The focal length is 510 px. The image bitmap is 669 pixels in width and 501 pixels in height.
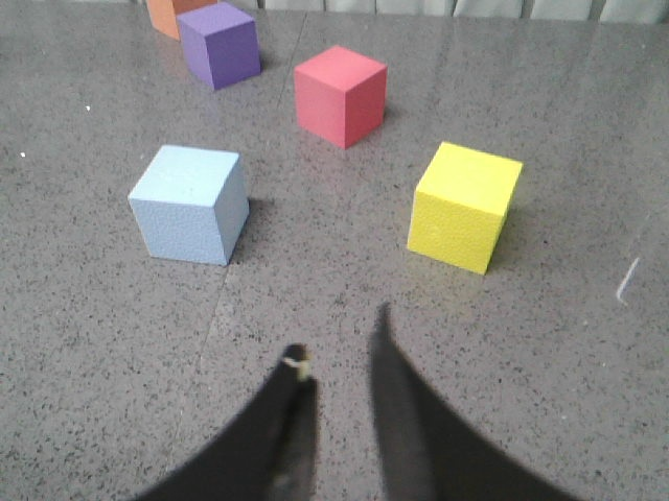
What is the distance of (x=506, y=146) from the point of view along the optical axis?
0.481 meters

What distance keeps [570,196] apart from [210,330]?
0.308m

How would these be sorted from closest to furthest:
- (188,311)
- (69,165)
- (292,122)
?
(188,311), (69,165), (292,122)

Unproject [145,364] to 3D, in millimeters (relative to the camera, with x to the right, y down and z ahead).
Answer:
(-115, 79, 322)

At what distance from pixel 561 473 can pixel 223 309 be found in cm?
22.4

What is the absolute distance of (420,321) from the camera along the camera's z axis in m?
0.343

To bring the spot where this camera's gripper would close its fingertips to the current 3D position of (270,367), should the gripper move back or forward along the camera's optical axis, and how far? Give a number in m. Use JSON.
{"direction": "forward", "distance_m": 0.204}

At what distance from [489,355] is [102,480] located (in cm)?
23.2

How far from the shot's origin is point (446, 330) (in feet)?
1.109

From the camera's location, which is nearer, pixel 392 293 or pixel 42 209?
pixel 392 293

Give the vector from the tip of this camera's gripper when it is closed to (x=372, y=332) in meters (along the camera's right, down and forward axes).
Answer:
(0.024, 0.030, 0.222)

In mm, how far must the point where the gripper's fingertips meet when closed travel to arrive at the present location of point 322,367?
209

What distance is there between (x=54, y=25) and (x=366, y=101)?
45.9 cm

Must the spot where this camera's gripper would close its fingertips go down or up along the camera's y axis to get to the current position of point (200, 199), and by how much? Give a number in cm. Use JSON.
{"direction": "up", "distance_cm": 5.8}

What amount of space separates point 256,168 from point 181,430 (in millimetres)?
240

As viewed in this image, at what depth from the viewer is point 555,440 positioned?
287mm

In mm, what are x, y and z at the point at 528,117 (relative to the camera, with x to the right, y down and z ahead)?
(196, -120, 515)

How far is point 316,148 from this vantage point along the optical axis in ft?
1.577

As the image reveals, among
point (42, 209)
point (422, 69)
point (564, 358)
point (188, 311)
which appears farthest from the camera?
point (422, 69)

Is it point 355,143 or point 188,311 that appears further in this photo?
point 355,143

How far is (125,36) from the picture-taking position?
2.119ft

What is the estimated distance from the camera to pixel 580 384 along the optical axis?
311 millimetres

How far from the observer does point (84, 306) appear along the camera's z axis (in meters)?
0.354

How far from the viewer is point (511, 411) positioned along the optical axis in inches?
11.77

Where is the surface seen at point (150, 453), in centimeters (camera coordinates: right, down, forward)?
(-9.9, 11.8, 28.4)

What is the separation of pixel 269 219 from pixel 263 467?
1.151ft

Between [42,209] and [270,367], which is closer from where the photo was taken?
[270,367]
